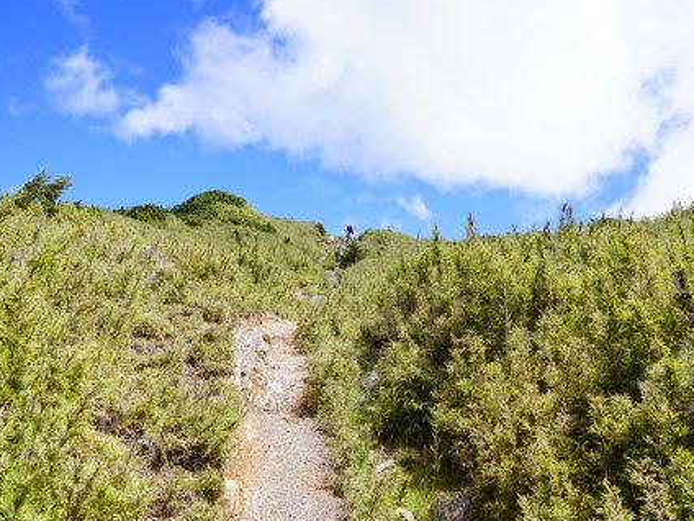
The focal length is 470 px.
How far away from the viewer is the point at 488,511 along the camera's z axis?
32.8 ft

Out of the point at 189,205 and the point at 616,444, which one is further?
the point at 189,205

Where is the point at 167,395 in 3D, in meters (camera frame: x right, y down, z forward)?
(-4.22, 3.18, 11.47)

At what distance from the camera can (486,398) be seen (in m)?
11.2

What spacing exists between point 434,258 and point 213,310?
9022 mm

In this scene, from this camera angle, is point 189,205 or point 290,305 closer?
point 290,305

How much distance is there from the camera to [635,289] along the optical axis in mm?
10177

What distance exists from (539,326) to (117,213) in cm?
2844

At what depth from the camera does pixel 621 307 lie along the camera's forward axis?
9.94 meters

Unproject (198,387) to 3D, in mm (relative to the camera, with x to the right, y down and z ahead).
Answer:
(-4033, 3454, 13223)

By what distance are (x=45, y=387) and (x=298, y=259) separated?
1235 inches

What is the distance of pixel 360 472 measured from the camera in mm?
12431

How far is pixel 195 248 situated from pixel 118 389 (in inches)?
506

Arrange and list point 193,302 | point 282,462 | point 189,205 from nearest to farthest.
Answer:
point 282,462, point 193,302, point 189,205

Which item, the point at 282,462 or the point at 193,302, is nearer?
the point at 282,462

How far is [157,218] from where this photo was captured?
36629 mm

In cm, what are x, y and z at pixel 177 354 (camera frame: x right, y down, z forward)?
(-469, 260, 1341)

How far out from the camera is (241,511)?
10.8 metres

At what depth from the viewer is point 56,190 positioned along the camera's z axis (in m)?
18.8

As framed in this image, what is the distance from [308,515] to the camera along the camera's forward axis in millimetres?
11272

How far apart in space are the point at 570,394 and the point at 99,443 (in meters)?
9.18

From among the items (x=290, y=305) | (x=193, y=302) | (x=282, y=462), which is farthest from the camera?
(x=290, y=305)

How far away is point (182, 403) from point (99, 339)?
2.41 metres
